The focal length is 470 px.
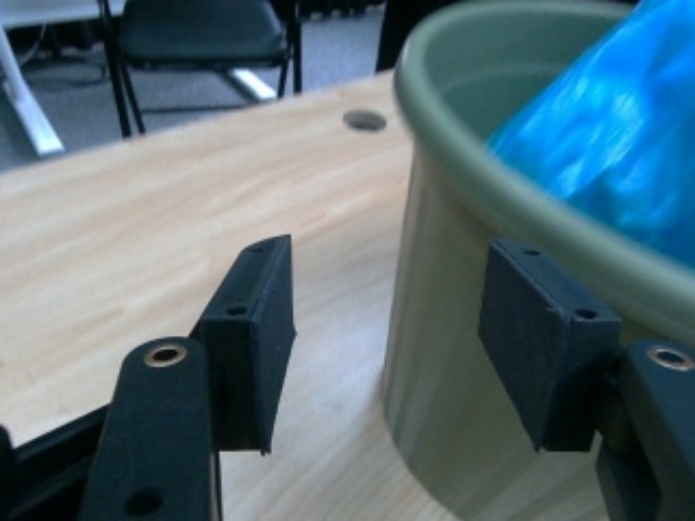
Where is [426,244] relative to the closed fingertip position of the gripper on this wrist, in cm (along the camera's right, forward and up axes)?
(1.9, 5.5, 1.3)

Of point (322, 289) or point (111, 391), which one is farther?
point (322, 289)

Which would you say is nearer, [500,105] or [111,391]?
[500,105]

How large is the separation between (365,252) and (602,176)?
226mm

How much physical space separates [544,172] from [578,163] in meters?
0.012

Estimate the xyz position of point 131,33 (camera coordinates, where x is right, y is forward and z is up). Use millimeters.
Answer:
(-481, 1040, 505)

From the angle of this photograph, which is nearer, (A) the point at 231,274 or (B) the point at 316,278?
(A) the point at 231,274

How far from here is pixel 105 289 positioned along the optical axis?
323 millimetres

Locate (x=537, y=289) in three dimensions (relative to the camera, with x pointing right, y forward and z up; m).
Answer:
(0.033, 0.081, -0.005)

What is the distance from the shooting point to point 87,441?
0.067 meters

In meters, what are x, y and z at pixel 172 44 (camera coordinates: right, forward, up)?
(-0.382, 1.023, 0.472)

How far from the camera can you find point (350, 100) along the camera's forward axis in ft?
1.845

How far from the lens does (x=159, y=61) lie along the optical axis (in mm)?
1008

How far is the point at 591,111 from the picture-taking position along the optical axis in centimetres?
17.6

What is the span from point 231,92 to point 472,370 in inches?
70.37

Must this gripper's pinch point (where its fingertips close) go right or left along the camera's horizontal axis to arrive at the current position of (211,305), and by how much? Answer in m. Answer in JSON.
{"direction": "left", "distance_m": 0.032}

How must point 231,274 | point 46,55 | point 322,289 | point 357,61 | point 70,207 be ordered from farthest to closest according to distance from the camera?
point 357,61 > point 46,55 > point 70,207 > point 322,289 > point 231,274

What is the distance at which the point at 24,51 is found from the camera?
1745mm

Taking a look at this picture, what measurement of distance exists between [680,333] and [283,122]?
0.462 meters

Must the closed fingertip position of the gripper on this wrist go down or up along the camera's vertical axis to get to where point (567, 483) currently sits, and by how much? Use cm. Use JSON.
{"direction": "down", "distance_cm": 7.3}

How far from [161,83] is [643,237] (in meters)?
1.895

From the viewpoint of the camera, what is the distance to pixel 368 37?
2363 millimetres

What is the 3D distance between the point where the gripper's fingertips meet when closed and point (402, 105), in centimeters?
6.6

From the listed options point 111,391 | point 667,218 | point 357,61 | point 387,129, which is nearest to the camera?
point 667,218

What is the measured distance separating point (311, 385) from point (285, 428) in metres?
0.031

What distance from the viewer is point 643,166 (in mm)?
164

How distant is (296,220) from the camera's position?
39.6 centimetres
